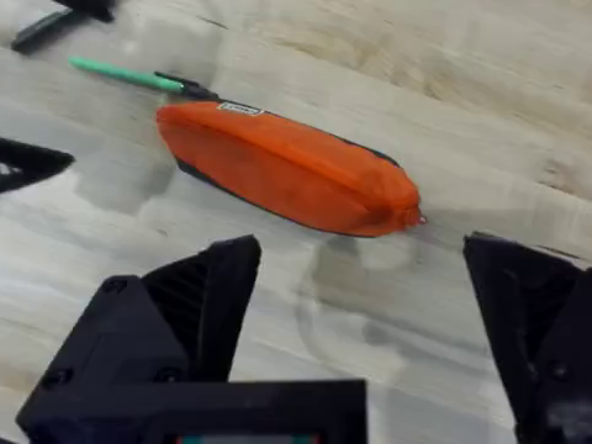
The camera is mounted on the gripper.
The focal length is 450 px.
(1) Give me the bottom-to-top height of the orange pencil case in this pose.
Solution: It stands 9.5cm high.
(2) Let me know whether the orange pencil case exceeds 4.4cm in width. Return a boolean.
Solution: True
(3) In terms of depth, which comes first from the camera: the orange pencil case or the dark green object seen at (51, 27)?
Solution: Should be the orange pencil case.
